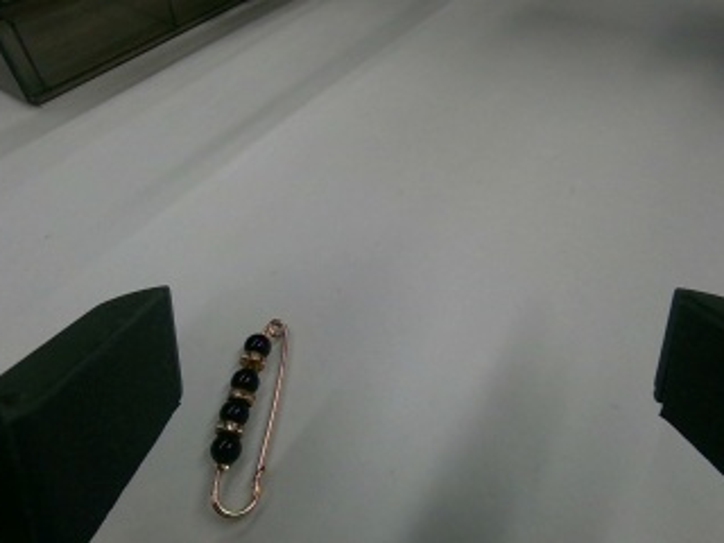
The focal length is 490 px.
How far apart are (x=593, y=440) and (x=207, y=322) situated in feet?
0.39

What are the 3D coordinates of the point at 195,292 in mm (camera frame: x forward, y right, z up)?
(158, -53, -7)

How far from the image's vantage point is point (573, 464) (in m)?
0.13

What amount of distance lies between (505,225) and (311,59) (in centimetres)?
13.5

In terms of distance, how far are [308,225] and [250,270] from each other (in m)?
0.03

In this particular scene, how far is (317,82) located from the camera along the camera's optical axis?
0.775ft

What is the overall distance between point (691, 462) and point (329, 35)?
24.9cm

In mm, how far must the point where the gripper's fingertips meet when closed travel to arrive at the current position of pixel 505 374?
52

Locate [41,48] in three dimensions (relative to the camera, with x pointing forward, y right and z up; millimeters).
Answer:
(199, -129, 90)

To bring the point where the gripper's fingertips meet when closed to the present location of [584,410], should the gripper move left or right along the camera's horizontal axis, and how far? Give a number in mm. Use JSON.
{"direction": "right", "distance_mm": 53}

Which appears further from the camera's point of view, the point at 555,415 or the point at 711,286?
the point at 711,286

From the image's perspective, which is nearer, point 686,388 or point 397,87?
point 686,388

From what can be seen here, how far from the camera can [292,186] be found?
0.19m

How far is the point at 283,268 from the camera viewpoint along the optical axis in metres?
0.17

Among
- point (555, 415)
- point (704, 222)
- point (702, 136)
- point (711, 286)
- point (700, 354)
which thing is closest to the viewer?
point (700, 354)

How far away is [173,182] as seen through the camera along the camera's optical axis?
7.43 inches

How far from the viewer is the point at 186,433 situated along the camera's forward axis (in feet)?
0.43

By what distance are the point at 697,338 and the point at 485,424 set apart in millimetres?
69

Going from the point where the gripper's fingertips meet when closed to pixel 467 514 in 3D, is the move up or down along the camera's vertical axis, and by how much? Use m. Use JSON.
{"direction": "down", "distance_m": 0.054}

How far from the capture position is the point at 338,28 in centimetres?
27.0

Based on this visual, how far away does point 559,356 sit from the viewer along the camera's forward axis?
152mm

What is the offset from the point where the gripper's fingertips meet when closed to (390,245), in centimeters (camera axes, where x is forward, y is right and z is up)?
(6.3, -0.2, 1.7)

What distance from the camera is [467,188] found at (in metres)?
0.20

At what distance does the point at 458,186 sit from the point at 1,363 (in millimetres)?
163

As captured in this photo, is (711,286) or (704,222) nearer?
(711,286)

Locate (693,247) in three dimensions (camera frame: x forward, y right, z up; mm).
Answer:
(185, 128, 9)

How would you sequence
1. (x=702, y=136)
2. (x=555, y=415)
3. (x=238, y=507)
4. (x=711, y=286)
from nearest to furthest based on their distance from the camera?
1. (x=238, y=507)
2. (x=555, y=415)
3. (x=711, y=286)
4. (x=702, y=136)
